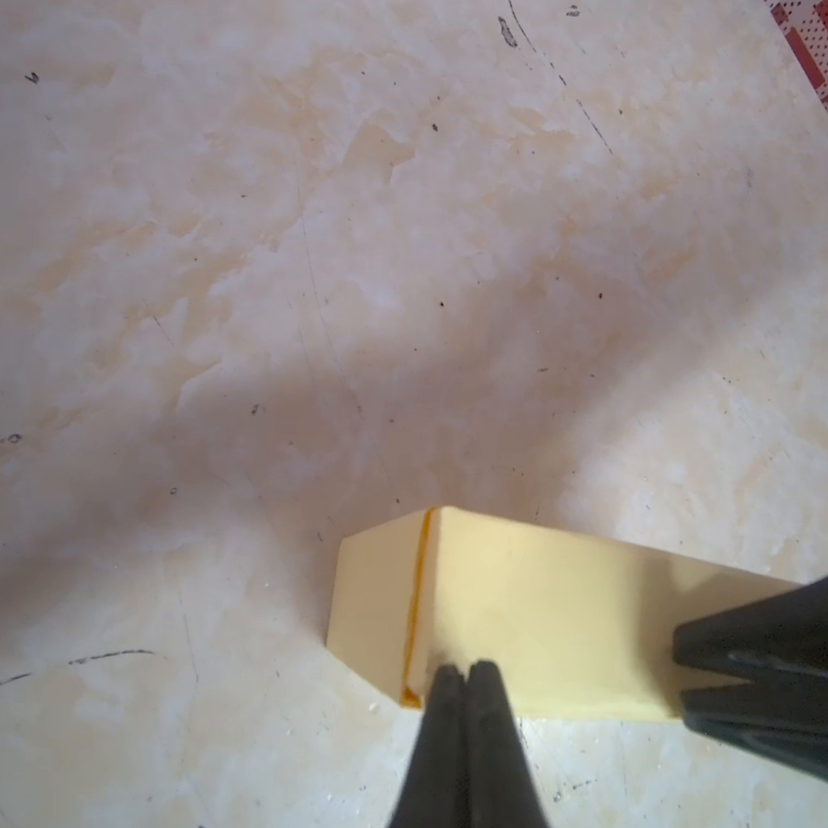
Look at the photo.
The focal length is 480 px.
**Question:** Does the TCP fall short of the paper box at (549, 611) after 1 centimetre along its heading? Answer yes or no.
**Answer:** Yes

**Question:** Say whether the arm needs to shift left or right to align with the paper box. Use a full sentence.
**Answer:** To line up with the paper box, the gripper must shift right.

